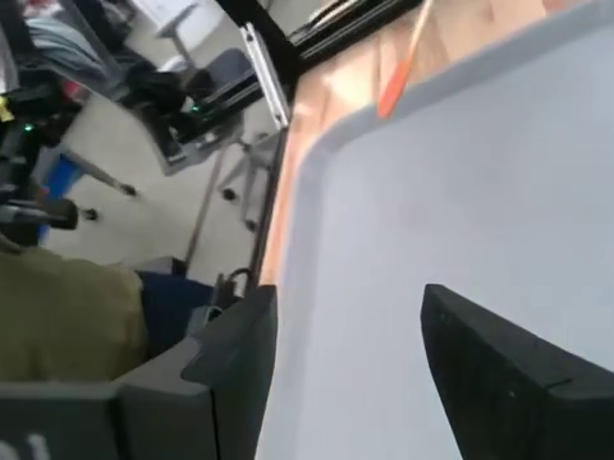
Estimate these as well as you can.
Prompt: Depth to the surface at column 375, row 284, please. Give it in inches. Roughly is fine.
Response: approx. 14 in

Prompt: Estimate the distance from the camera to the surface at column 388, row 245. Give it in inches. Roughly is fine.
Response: approx. 15 in

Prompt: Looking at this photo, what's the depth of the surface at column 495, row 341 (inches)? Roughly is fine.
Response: approx. 3 in

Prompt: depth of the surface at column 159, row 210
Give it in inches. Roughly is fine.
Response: approx. 95 in

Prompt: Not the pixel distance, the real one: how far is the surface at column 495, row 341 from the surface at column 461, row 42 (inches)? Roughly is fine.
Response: approx. 19 in

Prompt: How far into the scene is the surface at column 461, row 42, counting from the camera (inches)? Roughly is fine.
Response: approx. 18 in

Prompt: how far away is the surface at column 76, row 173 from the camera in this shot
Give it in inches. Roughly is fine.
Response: approx. 96 in

